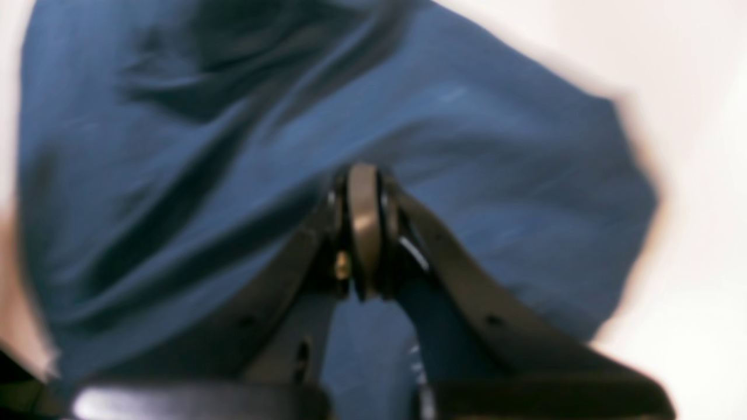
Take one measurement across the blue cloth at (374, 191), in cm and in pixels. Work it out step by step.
Actual span ≈ 49.7 cm
Edges: (20, 191), (652, 191)
Span in the image = 652 - 20 = 632 px
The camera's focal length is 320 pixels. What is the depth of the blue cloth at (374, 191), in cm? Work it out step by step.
Distance from the camera = focal length · actual span / span in the image = 320 · 49.7 / 632 = 25.2 cm
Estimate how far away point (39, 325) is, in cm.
25.8
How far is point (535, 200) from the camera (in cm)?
20.9
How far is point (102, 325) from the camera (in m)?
0.247
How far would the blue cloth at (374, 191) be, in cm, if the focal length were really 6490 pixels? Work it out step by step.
Distance from the camera = focal length · actual span / span in the image = 6490 · 49.7 / 632 = 510.4 cm
